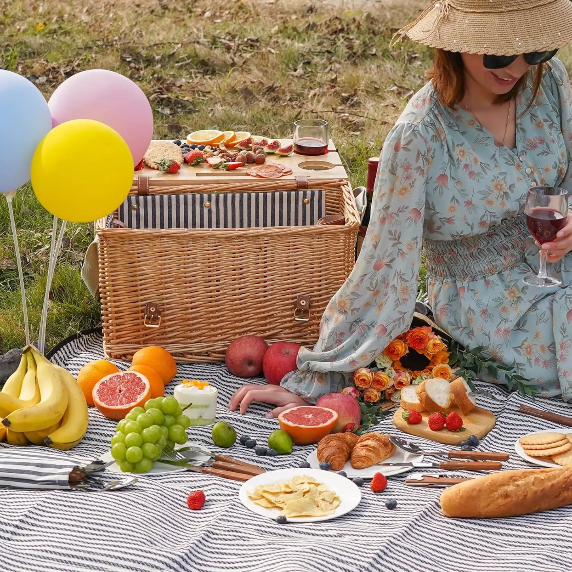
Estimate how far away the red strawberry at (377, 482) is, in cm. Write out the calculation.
Edges: (378, 472), (378, 493)
Actual size ≈ 7.3 cm
Size in pixels = 493 - 472 = 21 px
Focal length ≈ 800 px
Distance = focal length * actual size / size in pixels = 800 * 7.3 / 21 = 278.1 cm
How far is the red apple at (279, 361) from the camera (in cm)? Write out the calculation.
Edges: (278, 342), (278, 385)
Actual size ≈ 20.4 cm
Size in pixels = 385 - 342 = 43 px
Distance = focal length * actual size / size in pixels = 800 * 20.4 / 43 = 379.5 cm
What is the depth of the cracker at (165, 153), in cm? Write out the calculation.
Edges: (143, 157), (183, 157)
Actual size ≈ 21.7 cm
Size in pixels = 183 - 143 = 40 px
Distance = focal length * actual size / size in pixels = 800 * 21.7 / 40 = 434.0 cm
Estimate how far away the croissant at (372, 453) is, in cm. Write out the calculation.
Edges: (351, 450), (395, 450)
Actual size ≈ 16.5 cm
Size in pixels = 395 - 351 = 44 px
Distance = focal length * actual size / size in pixels = 800 * 16.5 / 44 = 300.0 cm
